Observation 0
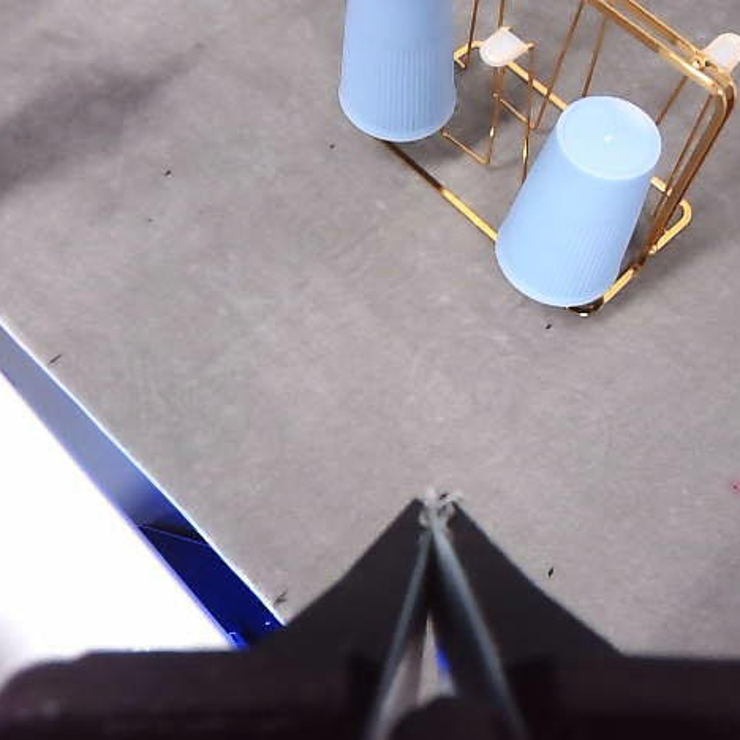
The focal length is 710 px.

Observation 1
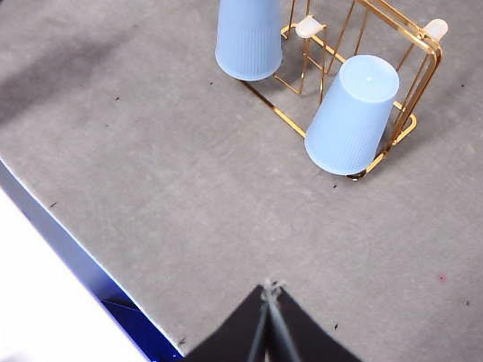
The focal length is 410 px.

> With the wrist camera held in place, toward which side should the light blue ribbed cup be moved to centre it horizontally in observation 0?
left
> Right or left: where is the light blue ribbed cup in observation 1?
right
